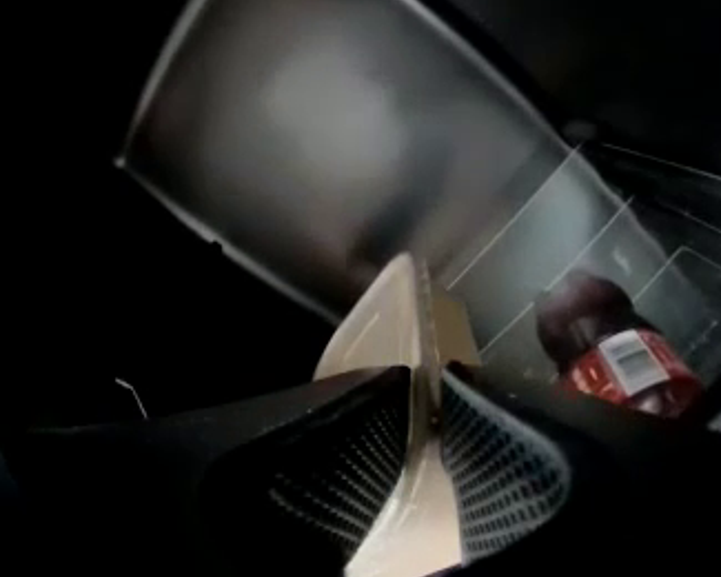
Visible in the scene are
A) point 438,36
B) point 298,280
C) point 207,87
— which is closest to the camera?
point 438,36

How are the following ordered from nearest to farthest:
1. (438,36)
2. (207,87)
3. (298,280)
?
(438,36) → (207,87) → (298,280)

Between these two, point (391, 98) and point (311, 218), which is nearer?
point (391, 98)

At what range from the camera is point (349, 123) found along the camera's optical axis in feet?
0.927

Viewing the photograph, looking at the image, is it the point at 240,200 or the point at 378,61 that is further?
the point at 240,200

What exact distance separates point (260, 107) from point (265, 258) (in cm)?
15.8

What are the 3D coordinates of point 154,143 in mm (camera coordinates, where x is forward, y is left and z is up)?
(324, 232, 145)

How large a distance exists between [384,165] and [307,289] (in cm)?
16.2

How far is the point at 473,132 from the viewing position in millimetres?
267

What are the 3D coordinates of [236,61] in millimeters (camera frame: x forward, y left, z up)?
(269, 128, 208)

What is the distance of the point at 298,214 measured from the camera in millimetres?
336

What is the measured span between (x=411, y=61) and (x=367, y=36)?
46mm

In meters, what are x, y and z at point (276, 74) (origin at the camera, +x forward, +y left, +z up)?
(0.270, 0.086, 0.192)

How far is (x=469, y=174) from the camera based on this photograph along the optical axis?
0.944 ft

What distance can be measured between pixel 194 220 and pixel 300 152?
147 millimetres

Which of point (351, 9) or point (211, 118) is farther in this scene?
point (211, 118)

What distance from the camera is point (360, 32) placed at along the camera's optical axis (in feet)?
0.786

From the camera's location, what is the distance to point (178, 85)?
0.951 ft

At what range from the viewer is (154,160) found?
33.4 cm

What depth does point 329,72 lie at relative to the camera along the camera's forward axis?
262 millimetres

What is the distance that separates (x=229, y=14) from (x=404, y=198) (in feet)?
0.824

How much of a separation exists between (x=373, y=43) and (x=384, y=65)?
0.90 inches

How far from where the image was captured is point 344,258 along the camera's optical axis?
1.155ft
